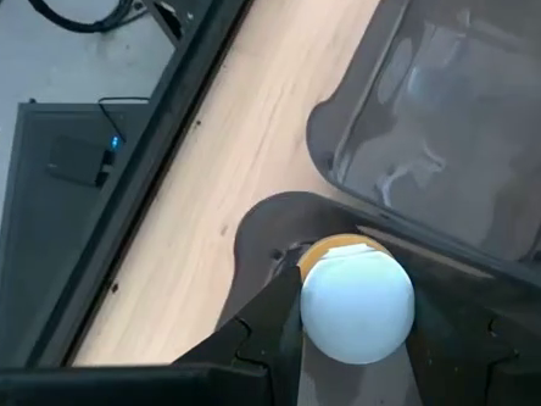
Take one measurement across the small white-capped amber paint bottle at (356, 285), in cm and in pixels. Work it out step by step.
True size: about 3.0 cm
Edge pixels: (353, 234), (362, 363)
Size in pixels = sqrt((362 - 353)^2 + (363 - 234)^2) = 129 px
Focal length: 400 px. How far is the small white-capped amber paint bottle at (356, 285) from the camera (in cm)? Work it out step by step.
Distance from the camera = focal length * true size / size in pixels = 400 * 3.0 / 129 = 9.3 cm
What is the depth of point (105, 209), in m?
0.205
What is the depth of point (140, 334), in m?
0.213
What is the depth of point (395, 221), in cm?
13.8
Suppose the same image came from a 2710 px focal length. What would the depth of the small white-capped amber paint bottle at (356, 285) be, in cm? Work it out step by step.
Distance from the camera = focal length * true size / size in pixels = 2710 * 3.0 / 129 = 63.0 cm
